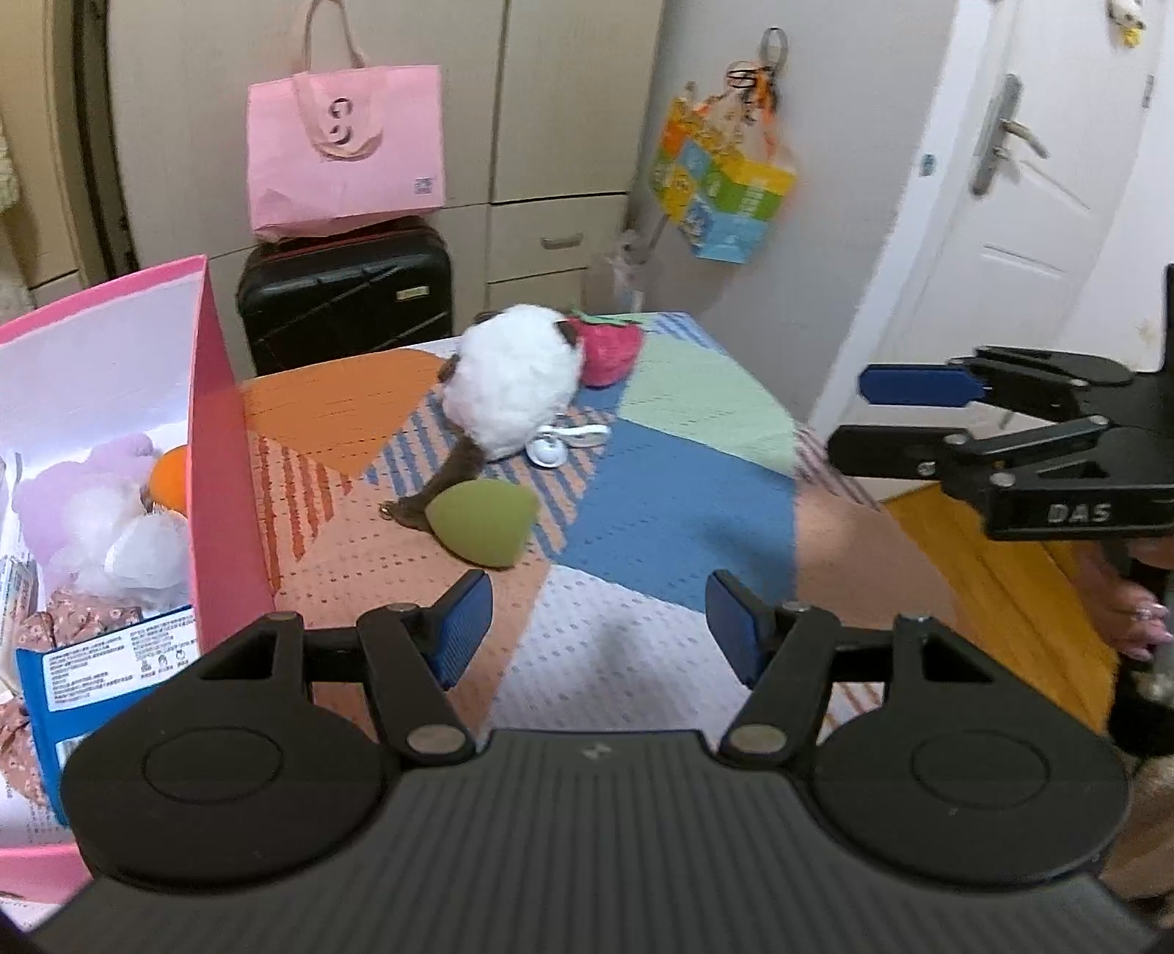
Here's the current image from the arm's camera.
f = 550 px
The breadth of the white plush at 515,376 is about 3.0 inches.
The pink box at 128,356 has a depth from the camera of 9.2 inches.
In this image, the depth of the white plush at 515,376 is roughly 11.0 inches.
